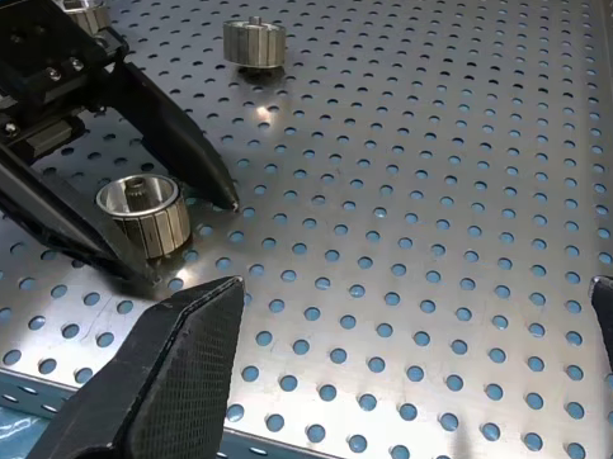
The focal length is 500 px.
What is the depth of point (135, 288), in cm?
20.1
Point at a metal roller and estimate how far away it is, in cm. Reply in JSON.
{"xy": [144, 202], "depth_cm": 20.5}
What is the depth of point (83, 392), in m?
0.062
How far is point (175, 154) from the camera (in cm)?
21.9
